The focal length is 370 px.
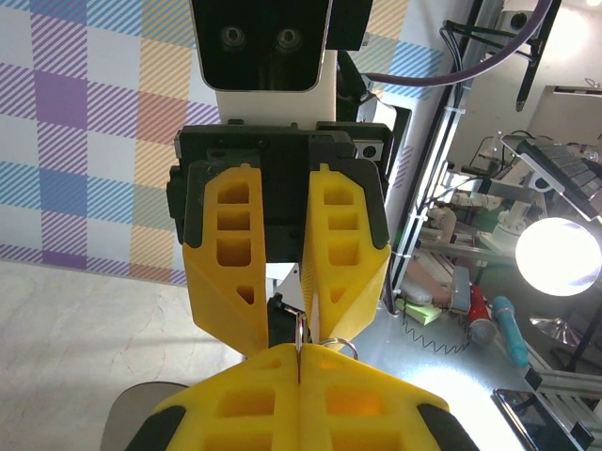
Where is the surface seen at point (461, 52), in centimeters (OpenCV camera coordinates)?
(28.3, -29.8, 62.5)

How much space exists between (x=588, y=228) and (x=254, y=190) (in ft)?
2.154

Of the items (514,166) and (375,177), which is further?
(514,166)

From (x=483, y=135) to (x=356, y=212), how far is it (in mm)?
4356

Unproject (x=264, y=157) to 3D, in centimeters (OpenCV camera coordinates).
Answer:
(-1.3, -2.9, 15.5)

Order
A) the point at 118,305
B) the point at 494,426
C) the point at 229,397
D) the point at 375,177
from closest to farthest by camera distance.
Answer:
the point at 229,397, the point at 375,177, the point at 494,426, the point at 118,305

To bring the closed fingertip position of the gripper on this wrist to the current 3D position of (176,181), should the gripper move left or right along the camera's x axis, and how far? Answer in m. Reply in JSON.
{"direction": "left", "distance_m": 0.054}

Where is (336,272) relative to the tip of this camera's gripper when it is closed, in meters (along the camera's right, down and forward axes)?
(0.012, -0.021, 0.021)

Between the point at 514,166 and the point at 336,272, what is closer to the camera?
the point at 336,272

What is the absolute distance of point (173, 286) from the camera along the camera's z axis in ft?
2.355

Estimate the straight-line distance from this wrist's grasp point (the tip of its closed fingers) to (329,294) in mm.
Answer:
24

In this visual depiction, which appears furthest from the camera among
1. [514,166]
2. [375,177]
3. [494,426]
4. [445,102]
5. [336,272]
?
[514,166]

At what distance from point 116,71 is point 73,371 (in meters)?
0.493

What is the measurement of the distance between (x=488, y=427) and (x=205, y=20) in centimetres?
64.7

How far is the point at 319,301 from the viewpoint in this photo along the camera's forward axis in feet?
0.356

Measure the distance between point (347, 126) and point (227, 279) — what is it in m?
0.099

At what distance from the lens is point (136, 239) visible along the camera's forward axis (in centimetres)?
76.5

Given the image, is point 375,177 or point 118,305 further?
point 118,305

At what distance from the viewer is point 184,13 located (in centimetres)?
61.7

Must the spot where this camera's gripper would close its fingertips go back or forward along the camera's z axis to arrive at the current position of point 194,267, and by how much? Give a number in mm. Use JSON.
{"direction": "forward", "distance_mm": 17}

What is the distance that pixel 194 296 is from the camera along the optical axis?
116 mm

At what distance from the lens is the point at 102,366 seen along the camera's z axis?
0.503 metres

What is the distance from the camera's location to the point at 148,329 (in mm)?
590

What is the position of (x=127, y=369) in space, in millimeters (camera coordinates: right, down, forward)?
(-233, 199, 508)

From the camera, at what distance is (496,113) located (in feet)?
12.494

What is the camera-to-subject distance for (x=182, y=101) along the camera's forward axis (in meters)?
0.670

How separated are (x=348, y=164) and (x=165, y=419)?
0.108 m
